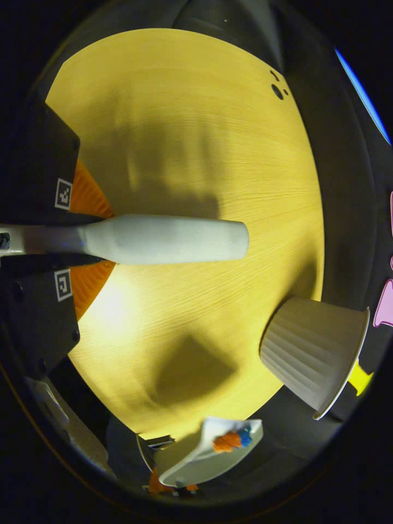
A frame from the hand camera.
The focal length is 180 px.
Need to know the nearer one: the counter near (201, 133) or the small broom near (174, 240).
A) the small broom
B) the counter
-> A
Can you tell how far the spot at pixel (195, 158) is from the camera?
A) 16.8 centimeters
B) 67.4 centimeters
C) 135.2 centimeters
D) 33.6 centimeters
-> A
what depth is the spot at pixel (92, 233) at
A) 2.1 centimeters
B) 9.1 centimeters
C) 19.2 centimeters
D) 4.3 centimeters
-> B
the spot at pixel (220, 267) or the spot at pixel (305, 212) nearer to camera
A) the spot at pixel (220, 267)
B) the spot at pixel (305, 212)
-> A
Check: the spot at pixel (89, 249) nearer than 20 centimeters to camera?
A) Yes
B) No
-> A
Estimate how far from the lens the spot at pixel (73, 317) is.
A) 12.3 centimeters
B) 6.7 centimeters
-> B
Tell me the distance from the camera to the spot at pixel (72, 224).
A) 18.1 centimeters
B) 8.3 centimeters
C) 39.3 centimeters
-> B
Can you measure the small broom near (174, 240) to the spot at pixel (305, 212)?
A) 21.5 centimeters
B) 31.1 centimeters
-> B
